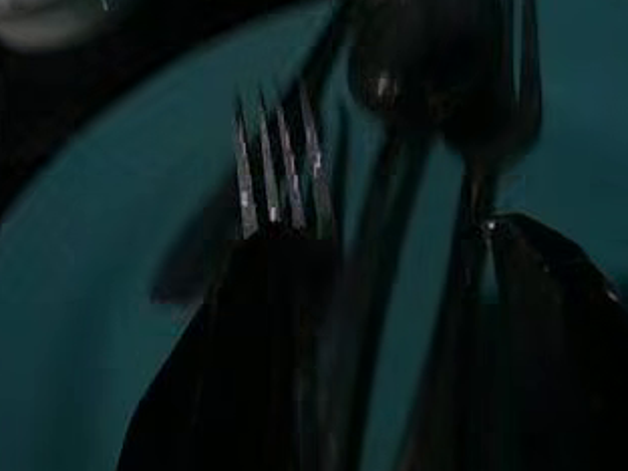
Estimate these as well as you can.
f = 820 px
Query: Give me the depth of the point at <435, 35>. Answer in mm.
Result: around 214 mm
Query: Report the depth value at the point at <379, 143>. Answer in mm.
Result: around 214 mm
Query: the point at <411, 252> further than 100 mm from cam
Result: yes
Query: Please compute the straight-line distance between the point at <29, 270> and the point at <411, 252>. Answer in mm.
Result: around 97 mm
